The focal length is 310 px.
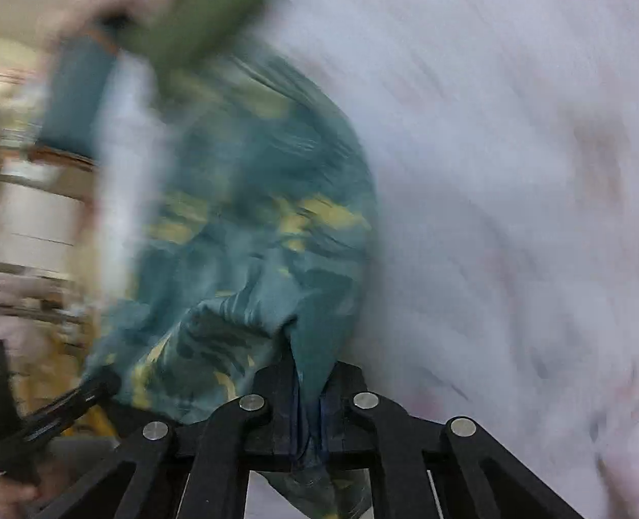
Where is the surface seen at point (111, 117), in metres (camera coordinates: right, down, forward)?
(-0.443, -0.305, 0.513)

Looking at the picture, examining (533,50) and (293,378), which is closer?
(293,378)

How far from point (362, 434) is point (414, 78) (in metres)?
0.234

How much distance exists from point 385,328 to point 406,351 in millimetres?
20

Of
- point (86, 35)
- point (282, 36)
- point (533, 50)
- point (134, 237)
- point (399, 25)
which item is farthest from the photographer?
point (86, 35)

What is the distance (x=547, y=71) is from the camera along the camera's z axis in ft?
0.467

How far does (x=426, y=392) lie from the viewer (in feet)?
0.552

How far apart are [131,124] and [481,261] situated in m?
0.607

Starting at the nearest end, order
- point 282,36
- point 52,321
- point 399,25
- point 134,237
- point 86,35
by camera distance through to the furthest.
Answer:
point 399,25 < point 282,36 < point 134,237 < point 86,35 < point 52,321

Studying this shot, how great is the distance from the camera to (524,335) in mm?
143

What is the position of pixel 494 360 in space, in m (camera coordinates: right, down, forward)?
(0.098, 0.056, 0.150)

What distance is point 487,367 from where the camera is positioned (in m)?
0.151

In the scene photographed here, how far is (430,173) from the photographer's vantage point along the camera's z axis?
190 mm

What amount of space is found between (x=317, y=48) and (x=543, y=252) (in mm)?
275

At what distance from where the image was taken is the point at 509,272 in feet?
0.508

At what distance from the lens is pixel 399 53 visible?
213 millimetres

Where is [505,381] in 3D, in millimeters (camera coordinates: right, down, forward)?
(105, 68, 143)

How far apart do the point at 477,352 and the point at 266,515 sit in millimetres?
234

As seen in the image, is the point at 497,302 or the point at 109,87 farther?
the point at 109,87

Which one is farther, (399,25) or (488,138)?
(399,25)

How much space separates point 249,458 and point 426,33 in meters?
0.292

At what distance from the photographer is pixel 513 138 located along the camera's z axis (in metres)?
0.160

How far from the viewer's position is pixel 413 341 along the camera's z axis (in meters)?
0.180
